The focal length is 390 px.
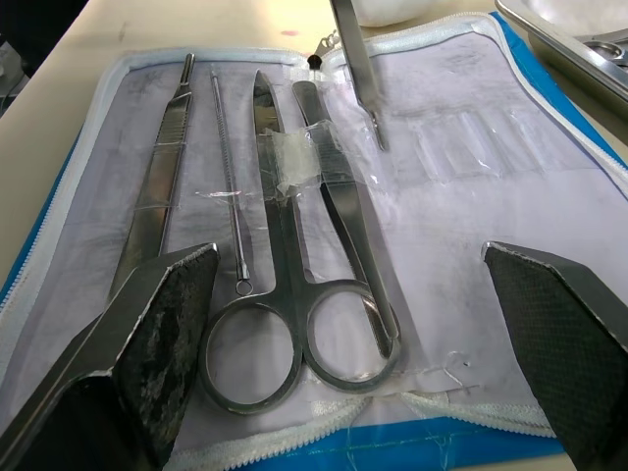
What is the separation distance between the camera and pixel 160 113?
142mm

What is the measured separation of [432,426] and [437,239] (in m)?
0.047

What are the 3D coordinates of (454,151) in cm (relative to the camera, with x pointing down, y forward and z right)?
(-2.6, 12.5, 4.6)

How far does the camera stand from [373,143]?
0.129 metres

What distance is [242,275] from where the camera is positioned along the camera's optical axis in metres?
0.099

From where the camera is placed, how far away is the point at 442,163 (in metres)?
0.122

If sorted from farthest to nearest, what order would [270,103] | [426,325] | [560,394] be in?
[270,103], [426,325], [560,394]

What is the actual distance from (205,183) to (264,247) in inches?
1.24

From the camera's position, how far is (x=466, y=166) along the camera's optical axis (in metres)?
0.120

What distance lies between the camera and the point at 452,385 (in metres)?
0.083

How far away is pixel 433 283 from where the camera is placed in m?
0.098

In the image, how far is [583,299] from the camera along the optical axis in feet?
0.209

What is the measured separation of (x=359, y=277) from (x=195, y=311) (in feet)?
0.135

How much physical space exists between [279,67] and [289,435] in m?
0.141

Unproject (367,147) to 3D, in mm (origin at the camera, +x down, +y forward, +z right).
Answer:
(-28, 128, 17)

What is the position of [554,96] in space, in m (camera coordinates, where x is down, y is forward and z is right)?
(-0.053, 0.148, 0.093)

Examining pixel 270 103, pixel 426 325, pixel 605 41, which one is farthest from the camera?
pixel 605 41

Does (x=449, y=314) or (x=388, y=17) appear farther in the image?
(x=388, y=17)

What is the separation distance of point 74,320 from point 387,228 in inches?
3.26

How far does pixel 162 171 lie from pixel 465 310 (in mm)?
98

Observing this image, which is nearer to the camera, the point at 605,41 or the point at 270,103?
the point at 270,103

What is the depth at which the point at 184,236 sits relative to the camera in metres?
0.108

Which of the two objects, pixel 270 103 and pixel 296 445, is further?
pixel 270 103
